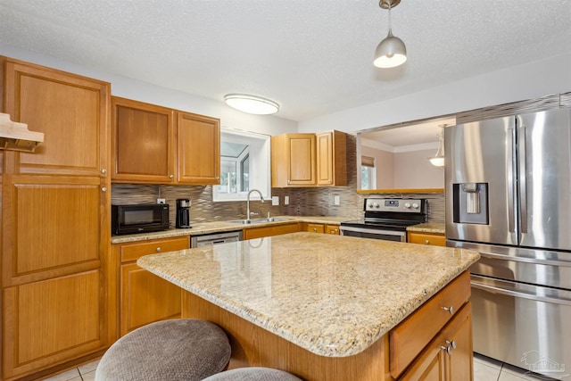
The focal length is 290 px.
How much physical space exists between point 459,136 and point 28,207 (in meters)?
3.16

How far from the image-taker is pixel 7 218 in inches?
69.8

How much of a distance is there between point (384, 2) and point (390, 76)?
49.6 inches

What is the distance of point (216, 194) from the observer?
3.57 metres

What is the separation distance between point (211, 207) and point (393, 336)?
2.96 metres

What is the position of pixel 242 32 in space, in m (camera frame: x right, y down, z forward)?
(-0.31, -1.14, 2.05)

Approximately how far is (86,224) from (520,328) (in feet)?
10.4

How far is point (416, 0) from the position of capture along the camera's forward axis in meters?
1.71

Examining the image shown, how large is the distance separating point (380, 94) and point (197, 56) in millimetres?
2094

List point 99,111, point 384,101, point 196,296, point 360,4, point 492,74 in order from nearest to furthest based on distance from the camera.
point 196,296 < point 360,4 < point 99,111 < point 492,74 < point 384,101

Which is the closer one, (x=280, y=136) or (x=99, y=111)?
(x=99, y=111)

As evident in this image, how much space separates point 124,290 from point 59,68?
1.96m

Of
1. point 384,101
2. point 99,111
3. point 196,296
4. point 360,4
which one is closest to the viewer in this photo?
point 196,296

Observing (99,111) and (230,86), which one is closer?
(99,111)

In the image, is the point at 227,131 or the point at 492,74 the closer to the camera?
the point at 492,74

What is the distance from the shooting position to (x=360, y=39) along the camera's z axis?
2146 mm

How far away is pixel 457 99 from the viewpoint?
2990 mm

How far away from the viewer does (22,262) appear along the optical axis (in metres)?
1.82

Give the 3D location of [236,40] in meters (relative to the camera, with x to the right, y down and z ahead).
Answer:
(-0.37, -1.13, 2.15)

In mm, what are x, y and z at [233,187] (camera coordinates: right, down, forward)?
(-713, -37, 3895)

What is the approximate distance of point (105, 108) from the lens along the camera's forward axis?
221 centimetres

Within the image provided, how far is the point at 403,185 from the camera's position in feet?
11.2

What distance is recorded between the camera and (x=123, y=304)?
88.7 inches
